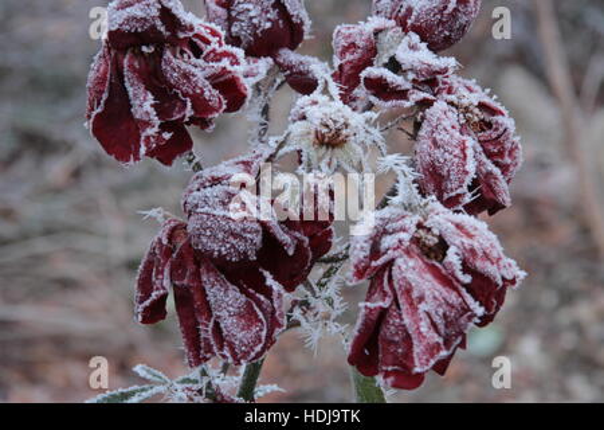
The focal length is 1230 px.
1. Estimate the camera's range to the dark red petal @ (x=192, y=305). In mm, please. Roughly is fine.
Its depth is about 336 millimeters.
